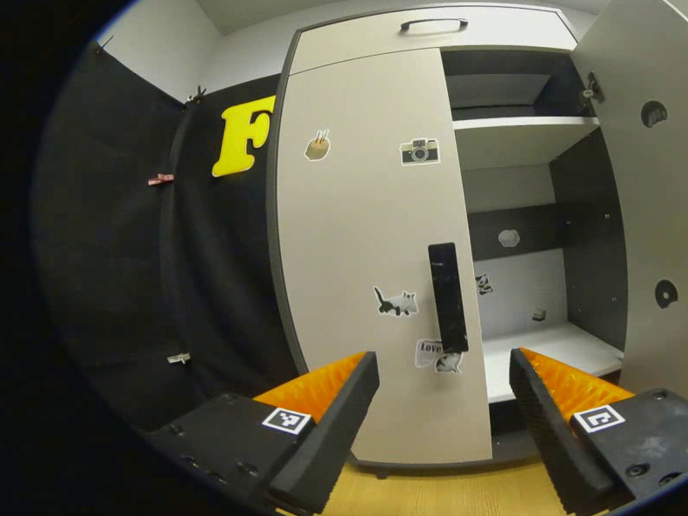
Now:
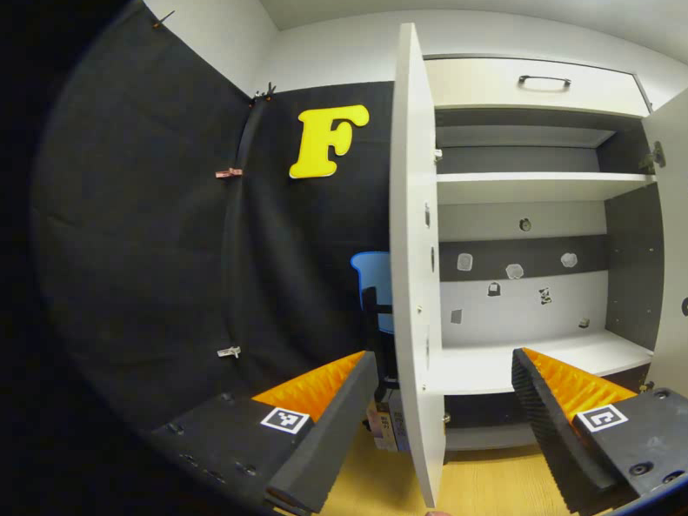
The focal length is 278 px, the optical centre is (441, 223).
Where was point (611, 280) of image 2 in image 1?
[568, 260]
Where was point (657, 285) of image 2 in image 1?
[621, 266]
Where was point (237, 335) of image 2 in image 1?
[184, 341]
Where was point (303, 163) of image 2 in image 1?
[224, 160]
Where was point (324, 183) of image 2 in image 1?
[243, 177]
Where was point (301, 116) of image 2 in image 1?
[224, 113]
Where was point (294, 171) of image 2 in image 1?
[216, 170]
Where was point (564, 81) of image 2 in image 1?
[458, 21]
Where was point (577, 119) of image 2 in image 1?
[485, 63]
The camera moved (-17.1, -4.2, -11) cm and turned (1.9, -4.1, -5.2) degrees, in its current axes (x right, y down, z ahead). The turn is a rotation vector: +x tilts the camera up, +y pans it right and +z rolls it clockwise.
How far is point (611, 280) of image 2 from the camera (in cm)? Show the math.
Same point in image 1: (568, 260)
Lens distortion: too large to triangulate
Estimated depth ≈ 69.8 cm
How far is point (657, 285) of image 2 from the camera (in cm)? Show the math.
Same point in image 1: (621, 266)
Lens distortion: too large to triangulate
Estimated depth ≈ 46.6 cm
